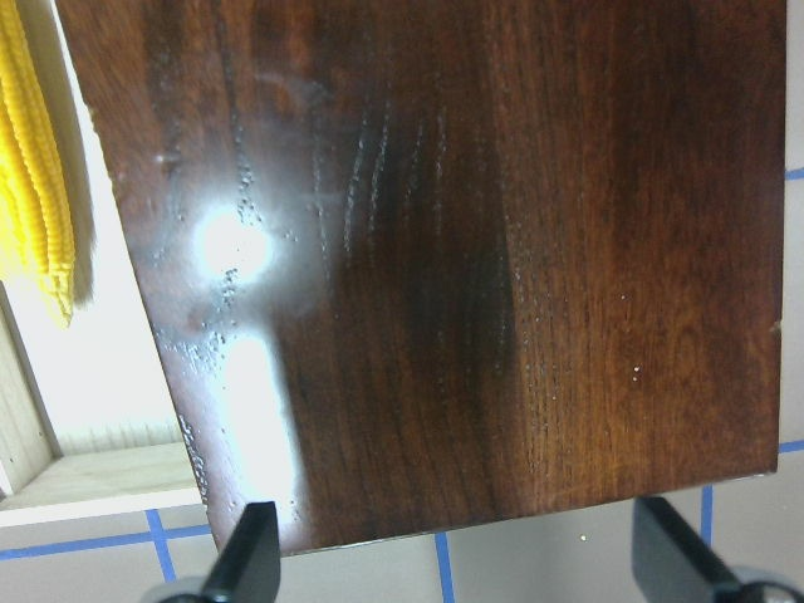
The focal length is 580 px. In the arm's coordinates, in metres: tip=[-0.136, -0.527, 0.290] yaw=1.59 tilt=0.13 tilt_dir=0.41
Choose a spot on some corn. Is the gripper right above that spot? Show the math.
Corn: at (37, 189)
Going straight down, the gripper lands at: (425, 390)
Error right in the image ≈ -0.172 m
Error up in the image ≈ 0.085 m
Image right, in the arm's axes = (cos(yaw), sin(yaw)) = (cos(1.59), sin(1.59)) = (-0.019, 1.000)
Image up, in the arm's axes = (-sin(yaw), cos(yaw)) = (-1.000, -0.019)
Move = error right * image right + error up * image up = -0.172 * (-0.019, 1.000) + 0.085 * (-1.000, -0.019) = (-0.082, -0.174) m
Target = tip + move = (-0.136, -0.527) + (-0.082, -0.174) = (-0.218, -0.701) m
Distance to move = sqrt((-0.082)^2 + (-0.174)^2) = 0.192 m
Lined up (within 0.02 m)? 0.192 >= 0.02, so no
